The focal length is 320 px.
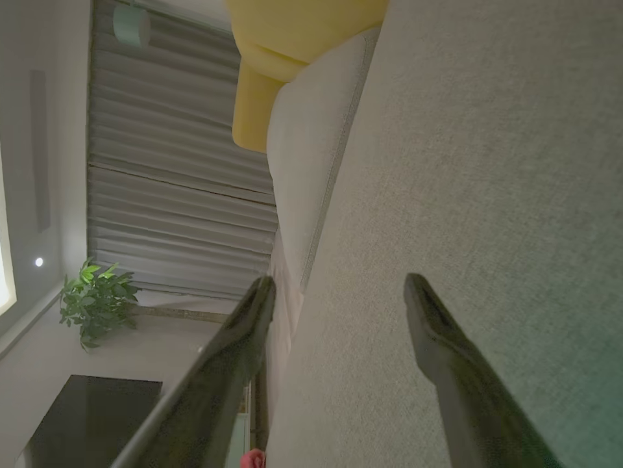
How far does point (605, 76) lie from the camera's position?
0.103m

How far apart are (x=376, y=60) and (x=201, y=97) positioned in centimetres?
351.3

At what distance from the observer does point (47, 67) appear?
2986 mm

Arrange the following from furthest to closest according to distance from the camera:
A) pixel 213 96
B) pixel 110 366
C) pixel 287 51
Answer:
pixel 213 96 > pixel 110 366 > pixel 287 51

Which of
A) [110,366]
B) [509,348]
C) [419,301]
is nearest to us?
[419,301]

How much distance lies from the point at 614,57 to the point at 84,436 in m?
3.064

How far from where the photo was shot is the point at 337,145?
24.02 inches

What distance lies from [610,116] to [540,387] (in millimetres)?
96

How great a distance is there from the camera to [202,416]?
0.062 meters

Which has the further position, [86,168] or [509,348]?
[86,168]

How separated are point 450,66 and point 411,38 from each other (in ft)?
0.286

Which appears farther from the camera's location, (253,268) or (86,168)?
(253,268)

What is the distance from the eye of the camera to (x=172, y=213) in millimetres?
3802

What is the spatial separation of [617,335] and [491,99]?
0.116 metres

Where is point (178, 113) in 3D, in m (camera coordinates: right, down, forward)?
(-1.356, -1.225, 3.465)

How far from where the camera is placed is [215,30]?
3.262m

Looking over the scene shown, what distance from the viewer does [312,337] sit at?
1.112ft

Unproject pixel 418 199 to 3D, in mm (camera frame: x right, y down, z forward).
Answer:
(65, -21, 194)

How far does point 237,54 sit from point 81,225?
246.8cm

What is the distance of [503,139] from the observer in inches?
5.52

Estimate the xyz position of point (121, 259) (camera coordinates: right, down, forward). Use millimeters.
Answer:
(-2236, 302, 3912)

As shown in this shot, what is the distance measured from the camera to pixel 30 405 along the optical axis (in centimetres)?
238.2

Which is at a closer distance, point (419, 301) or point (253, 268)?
point (419, 301)
